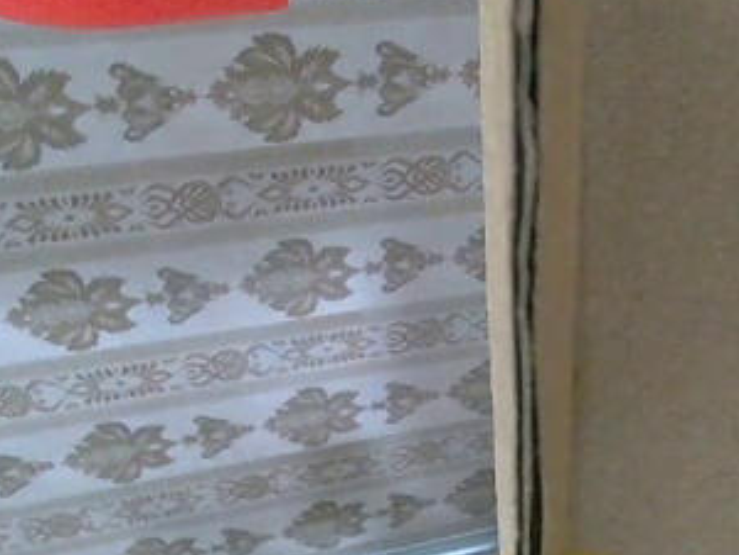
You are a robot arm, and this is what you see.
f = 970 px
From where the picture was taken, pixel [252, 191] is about 22.5 in away.
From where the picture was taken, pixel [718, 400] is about 4.3 in away.
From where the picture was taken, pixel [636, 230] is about 3.8 in away.
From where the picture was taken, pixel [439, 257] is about 25.0 in away.
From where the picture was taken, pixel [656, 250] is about 3.9 in away.
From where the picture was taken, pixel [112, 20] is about 10.5 in away.
